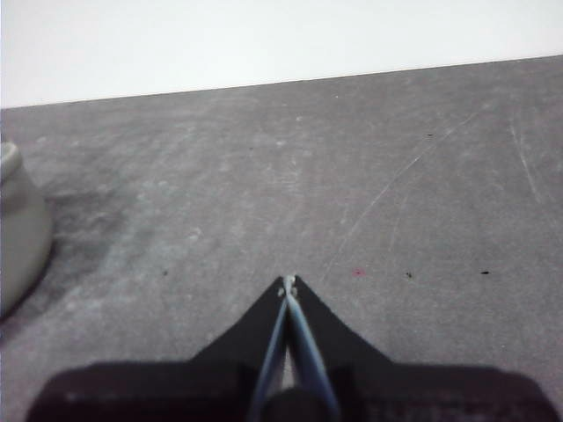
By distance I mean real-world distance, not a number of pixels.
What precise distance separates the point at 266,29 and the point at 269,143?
29.7cm

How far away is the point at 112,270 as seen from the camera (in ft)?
1.126

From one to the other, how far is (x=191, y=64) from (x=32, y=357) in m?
0.609

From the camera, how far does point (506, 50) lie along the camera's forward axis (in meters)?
0.684

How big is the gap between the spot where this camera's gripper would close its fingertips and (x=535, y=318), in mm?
197

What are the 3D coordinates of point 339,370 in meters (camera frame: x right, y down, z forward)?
(0.009, 0.027, 0.067)

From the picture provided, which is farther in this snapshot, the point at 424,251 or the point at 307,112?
the point at 307,112

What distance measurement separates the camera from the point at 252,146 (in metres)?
0.523

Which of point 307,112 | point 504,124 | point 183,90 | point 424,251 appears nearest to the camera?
point 424,251

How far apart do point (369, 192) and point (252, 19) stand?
0.464 m

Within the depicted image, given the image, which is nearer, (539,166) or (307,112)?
(539,166)

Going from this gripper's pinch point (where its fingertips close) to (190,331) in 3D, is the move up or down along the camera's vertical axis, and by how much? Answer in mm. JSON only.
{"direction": "down", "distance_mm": 58}

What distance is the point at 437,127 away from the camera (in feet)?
1.631

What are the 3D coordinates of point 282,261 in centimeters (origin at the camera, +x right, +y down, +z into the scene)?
(-0.5, 4.2, 32.4)

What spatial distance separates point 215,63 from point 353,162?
42.8 cm

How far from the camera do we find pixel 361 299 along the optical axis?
11.01 inches

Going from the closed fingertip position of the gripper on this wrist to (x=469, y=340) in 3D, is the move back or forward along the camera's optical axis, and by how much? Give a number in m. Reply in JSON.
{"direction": "forward", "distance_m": 0.108}

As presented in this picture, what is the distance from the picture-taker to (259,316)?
98mm

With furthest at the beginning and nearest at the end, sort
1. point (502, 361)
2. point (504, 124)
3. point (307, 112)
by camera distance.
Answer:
point (307, 112)
point (504, 124)
point (502, 361)

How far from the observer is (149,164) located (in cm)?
51.2

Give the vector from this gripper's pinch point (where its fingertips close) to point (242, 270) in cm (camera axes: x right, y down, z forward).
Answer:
(-3.7, 2.3, 18.7)

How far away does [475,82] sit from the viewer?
61.4 cm

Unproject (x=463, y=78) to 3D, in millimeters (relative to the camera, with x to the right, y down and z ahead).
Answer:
(279, -210, 638)

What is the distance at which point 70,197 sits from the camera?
18.33 inches

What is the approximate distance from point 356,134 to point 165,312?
13.00 inches

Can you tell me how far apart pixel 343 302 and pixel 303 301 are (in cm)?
17.9

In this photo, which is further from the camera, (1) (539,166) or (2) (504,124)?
(2) (504,124)
